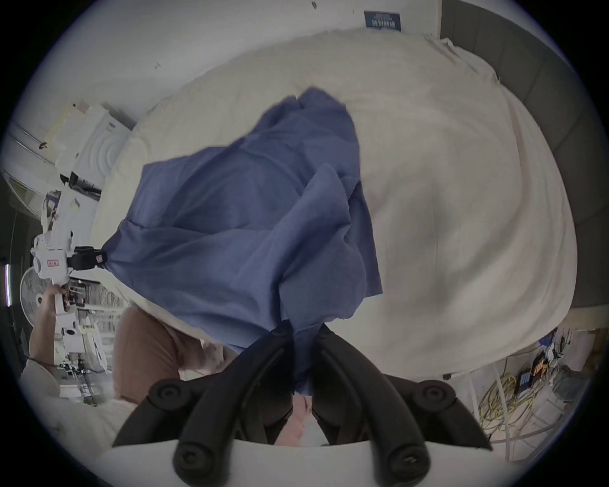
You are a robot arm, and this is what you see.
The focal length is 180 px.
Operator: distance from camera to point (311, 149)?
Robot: 0.235 meters
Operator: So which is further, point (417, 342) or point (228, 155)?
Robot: point (228, 155)
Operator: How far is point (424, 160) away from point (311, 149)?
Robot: 0.165 meters
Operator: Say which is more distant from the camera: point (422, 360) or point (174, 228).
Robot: point (174, 228)
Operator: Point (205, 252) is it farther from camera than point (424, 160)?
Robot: yes
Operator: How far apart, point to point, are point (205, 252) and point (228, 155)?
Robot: 0.175 meters
